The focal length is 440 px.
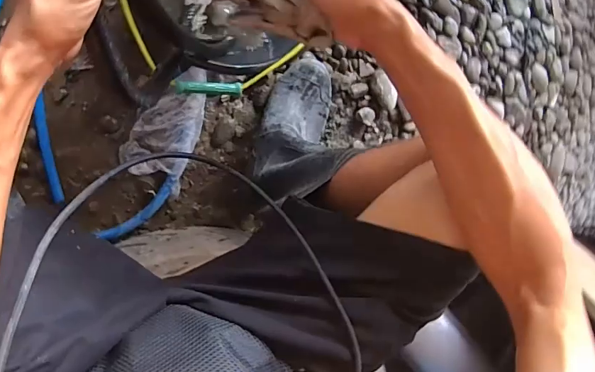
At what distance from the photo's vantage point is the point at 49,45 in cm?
22.4

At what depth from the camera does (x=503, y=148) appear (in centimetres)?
29.1

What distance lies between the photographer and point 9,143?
23.5cm

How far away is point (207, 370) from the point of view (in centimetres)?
33.7

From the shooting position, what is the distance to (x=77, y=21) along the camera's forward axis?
22.6 cm

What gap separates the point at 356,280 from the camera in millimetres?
398

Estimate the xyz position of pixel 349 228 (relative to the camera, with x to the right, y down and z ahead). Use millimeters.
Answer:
(53, 42, 433)

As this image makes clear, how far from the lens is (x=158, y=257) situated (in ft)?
1.870

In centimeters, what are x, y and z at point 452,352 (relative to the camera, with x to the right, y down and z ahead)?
(33.6, 33.1, 81.5)

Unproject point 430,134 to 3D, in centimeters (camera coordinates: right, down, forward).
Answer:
(10.6, -3.9, 32.9)

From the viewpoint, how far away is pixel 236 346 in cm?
36.3

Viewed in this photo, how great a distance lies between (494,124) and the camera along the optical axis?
11.65 inches

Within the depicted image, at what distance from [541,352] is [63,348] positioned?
36.7 cm

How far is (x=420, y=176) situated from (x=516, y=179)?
12.3 cm
